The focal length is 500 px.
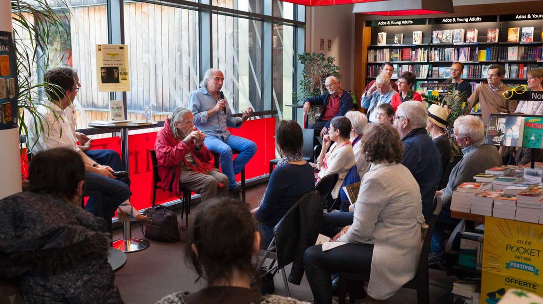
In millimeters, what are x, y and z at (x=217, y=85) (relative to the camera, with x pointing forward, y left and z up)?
(5934, 631, 788)

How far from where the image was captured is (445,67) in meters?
10.1

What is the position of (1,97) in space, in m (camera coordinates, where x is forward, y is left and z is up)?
(2.58, 1.38, 0.28)

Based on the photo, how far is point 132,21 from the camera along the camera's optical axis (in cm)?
562

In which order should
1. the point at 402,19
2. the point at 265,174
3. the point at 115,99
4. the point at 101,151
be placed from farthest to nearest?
the point at 402,19 > the point at 265,174 > the point at 115,99 > the point at 101,151

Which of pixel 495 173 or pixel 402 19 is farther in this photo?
pixel 402 19

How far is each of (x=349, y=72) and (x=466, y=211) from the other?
783cm

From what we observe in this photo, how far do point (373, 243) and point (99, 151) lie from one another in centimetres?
273

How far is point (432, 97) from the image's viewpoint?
20.6ft

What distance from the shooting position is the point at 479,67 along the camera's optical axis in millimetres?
9656

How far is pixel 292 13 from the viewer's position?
863cm

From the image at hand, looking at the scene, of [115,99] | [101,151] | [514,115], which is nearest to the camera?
[514,115]

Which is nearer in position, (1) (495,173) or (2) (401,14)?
(1) (495,173)

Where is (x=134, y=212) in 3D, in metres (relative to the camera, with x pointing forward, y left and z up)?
(4.44, 1.21, -0.53)

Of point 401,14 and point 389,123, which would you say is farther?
point 401,14

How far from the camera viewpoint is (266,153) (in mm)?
7844

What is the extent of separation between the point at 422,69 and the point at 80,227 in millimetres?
9303

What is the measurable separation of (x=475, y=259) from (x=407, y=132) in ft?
3.47

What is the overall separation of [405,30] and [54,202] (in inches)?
377

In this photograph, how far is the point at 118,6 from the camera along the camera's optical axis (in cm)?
521

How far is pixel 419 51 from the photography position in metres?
10.2

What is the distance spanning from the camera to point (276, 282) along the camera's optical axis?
3877mm

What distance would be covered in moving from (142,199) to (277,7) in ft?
13.6
